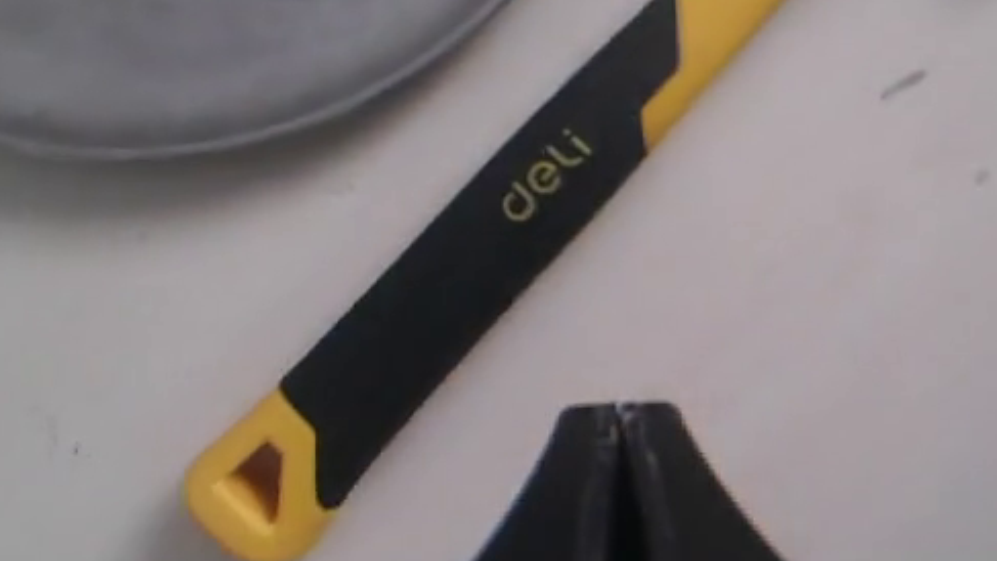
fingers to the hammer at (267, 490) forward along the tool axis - 10.9cm
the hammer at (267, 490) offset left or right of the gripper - left: 8.5cm
